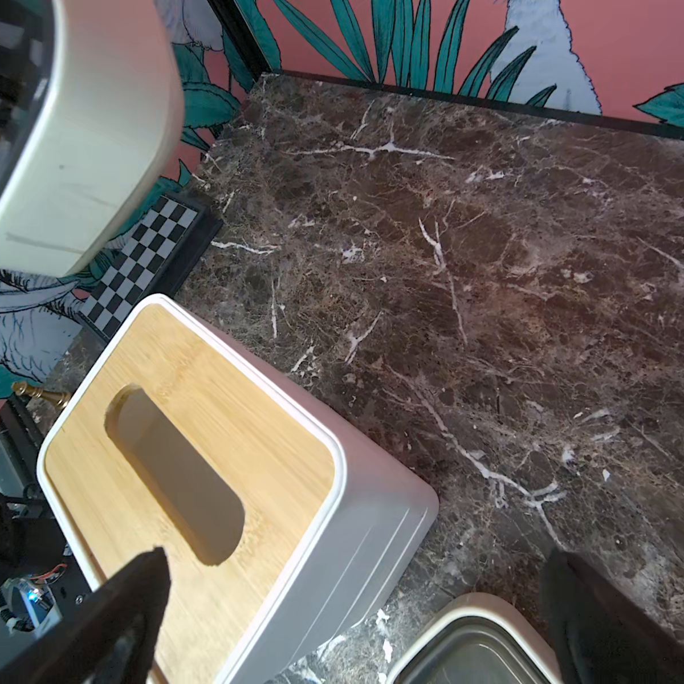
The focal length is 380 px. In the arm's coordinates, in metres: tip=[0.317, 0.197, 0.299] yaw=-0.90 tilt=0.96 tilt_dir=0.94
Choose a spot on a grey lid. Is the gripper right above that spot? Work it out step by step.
Grey lid: at (472, 651)
Spot straight below the gripper: (467, 556)
Error right in the picture ~ 0.003 m
Error up in the picture ~ -0.054 m
Picture right, in the arm's axes = (cos(yaw), sin(yaw)) = (cos(-0.90), sin(-0.90)) = (0.622, -0.783)
Picture up, in the arm's axes = (-sin(yaw), cos(yaw)) = (0.783, 0.622)
Move = error right * picture right + error up * picture up = 0.003 * (0.622, -0.783) + (-0.054) * (0.783, 0.622) = (-0.040, -0.036) m
Target = tip + move = (0.317, 0.197) + (-0.040, -0.036) = (0.277, 0.161) m
Distance to move = sqrt((-0.040)**2 + (-0.036)**2) = 0.054 m
Lined up (within 0.02 m)? 0.054 >= 0.02, so no
